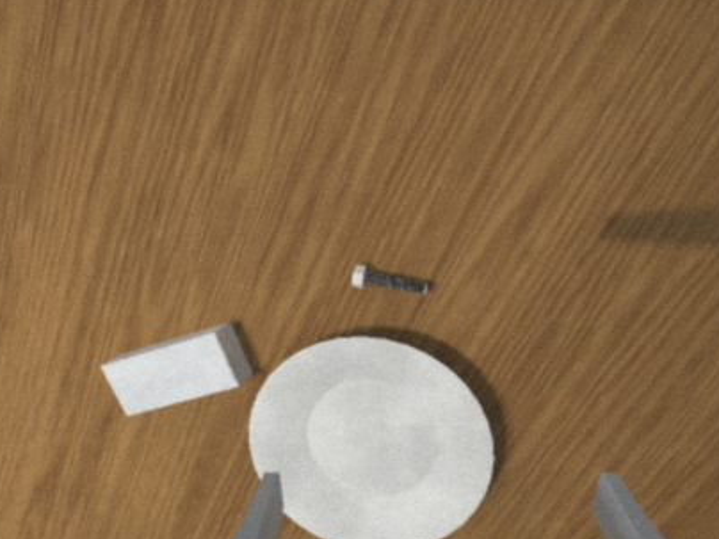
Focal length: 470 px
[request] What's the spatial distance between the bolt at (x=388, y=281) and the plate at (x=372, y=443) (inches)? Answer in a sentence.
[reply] The real-world distance between the bolt at (x=388, y=281) and the plate at (x=372, y=443) is approximately 4.8 inches.
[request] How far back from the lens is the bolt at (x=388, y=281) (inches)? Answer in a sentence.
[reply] As far as I can tell, the bolt at (x=388, y=281) is 11.7 inches from the camera.
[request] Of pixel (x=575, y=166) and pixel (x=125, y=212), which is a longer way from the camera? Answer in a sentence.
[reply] Between pixel (x=575, y=166) and pixel (x=125, y=212), the object deeper in the scene is pixel (x=125, y=212).
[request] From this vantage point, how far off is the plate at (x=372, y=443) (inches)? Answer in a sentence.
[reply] The plate at (x=372, y=443) lies at roughly 13.0 inches from the camera.
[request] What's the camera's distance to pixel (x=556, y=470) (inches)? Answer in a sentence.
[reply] The camera depth at pixel (x=556, y=470) is 12.2 inches.
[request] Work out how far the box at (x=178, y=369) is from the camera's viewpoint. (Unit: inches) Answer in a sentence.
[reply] The camera sees the box at (x=178, y=369) at a depth of 12.8 inches.
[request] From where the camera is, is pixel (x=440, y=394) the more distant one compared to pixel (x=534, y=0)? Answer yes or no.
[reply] Yes.
